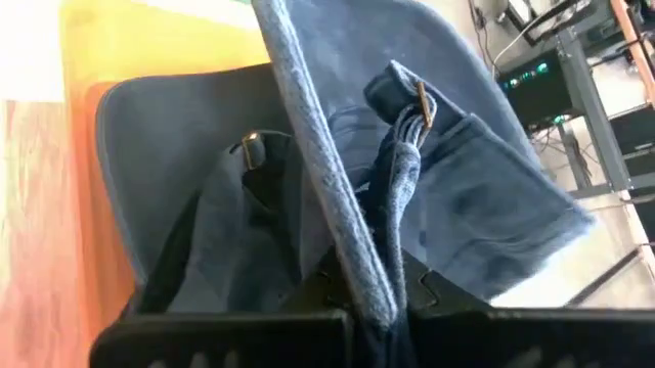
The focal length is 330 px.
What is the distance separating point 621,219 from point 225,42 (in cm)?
446.8

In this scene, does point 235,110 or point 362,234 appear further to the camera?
point 235,110

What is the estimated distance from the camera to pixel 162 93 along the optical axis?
0.18m

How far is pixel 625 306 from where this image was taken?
2.93 meters

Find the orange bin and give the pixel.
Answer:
(92, 102)

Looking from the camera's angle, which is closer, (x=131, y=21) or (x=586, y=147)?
(x=131, y=21)

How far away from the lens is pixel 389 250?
8.2cm

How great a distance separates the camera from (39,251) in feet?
0.57

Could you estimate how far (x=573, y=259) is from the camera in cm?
261.9

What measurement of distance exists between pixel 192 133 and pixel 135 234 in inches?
2.39

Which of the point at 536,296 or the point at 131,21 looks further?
the point at 536,296

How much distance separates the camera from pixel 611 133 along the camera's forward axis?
2242mm

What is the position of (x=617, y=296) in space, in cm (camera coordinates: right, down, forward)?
(249.7, 99.2, 289.3)

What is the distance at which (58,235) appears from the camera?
18.0 cm

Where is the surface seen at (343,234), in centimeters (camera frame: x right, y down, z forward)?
(0.2, 1.1, 7.5)

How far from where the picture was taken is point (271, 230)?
200 mm

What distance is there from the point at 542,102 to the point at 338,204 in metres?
2.75

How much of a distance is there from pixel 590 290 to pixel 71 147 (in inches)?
133.45
